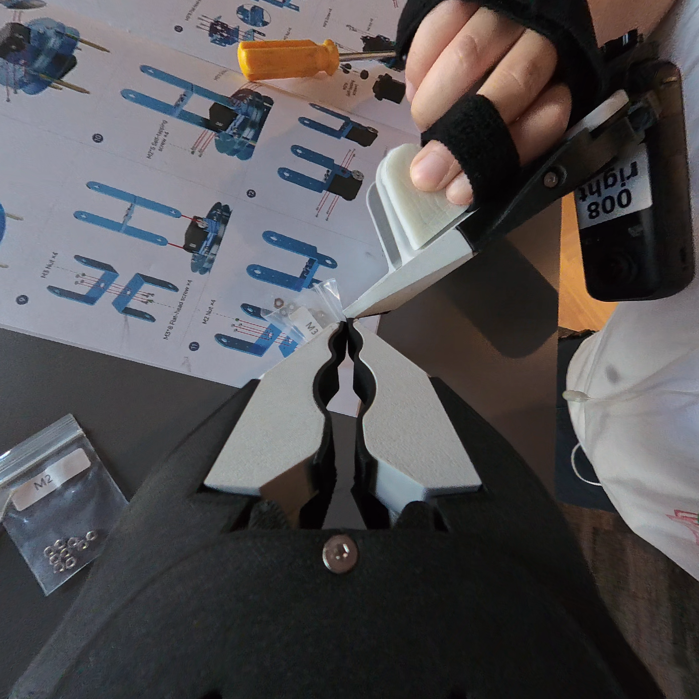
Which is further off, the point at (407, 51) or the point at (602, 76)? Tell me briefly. The point at (407, 51) is further.
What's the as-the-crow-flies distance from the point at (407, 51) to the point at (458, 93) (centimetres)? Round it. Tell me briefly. Around 4cm, point to point.
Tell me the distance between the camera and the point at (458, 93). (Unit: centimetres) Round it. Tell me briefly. About 13cm from the camera.
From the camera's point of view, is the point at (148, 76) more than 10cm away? yes
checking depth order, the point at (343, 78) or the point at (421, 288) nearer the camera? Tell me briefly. The point at (421, 288) is closer to the camera.
